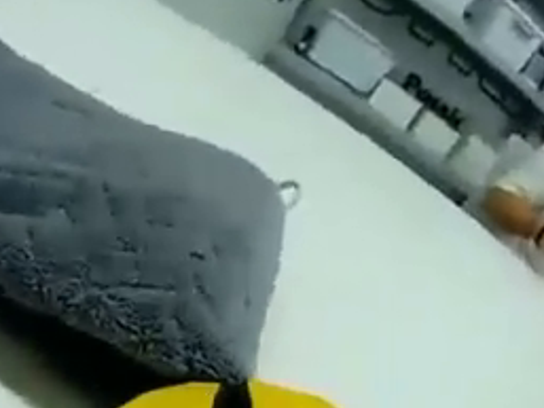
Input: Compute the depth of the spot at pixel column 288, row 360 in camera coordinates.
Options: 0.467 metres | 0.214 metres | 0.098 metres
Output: 0.214 metres
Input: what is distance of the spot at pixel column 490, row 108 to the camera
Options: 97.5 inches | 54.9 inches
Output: 97.5 inches
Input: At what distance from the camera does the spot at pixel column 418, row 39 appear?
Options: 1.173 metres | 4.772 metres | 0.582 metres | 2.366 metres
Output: 2.366 metres
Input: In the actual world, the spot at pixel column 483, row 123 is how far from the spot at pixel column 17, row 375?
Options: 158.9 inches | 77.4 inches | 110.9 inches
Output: 110.9 inches
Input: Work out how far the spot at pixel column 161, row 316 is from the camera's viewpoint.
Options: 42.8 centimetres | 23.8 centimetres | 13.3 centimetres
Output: 13.3 centimetres
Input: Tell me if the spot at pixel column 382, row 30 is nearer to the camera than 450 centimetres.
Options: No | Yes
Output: Yes
